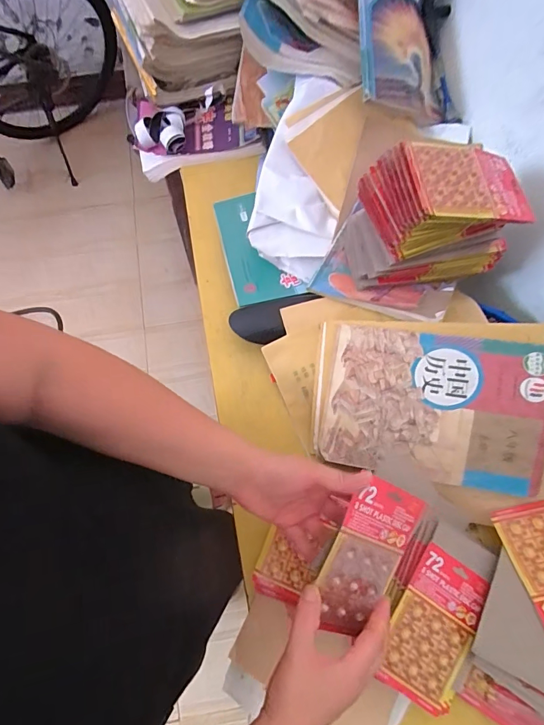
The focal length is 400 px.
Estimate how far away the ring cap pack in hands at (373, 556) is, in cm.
38.7
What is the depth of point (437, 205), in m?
0.44
